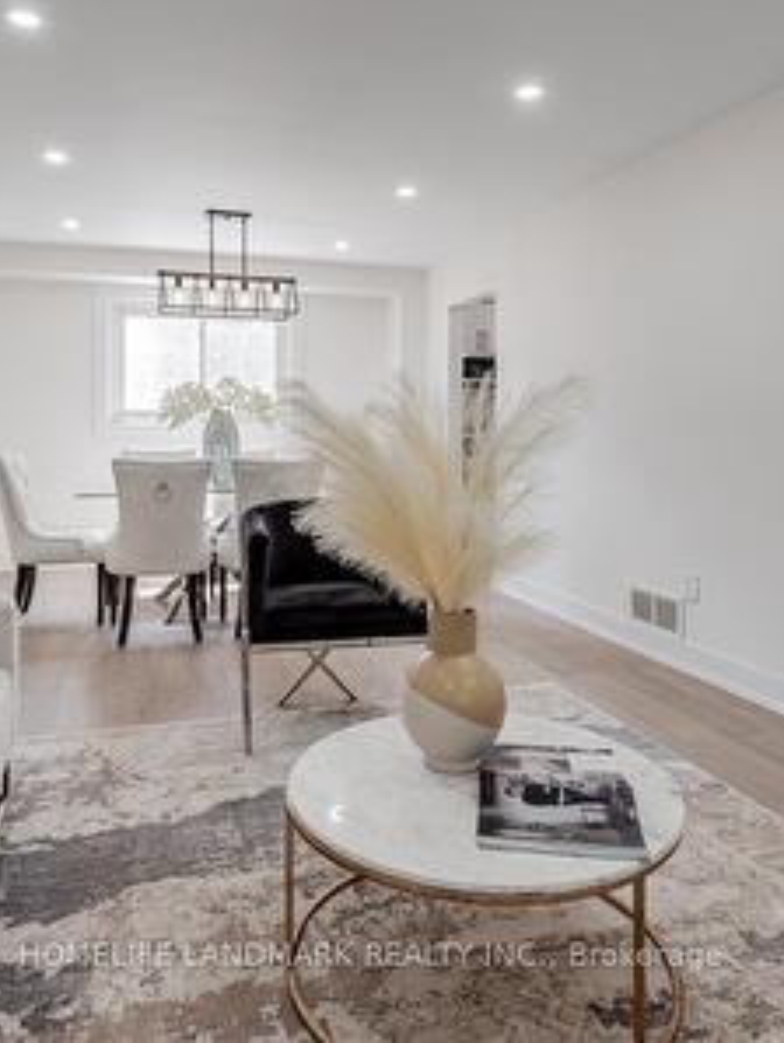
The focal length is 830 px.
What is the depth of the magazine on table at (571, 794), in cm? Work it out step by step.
Edges: (477, 799), (638, 808)
Real size ≈ 29.8 cm
Size in pixels = sqrt((638 - 477)^2 + (808 - 799)^2) = 161 px
Depth = focal length * real size / size in pixels = 830 * 29.8 / 161 = 153.6 cm
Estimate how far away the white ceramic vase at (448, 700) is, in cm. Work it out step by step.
Edges: (458, 609), (454, 774)
Real size ≈ 32.8 cm
Size in pixels = sqrt((458 - 454)^2 + (774 - 609)^2) = 165 px
Depth = focal length * real size / size in pixels = 830 * 32.8 / 165 = 165.0 cm
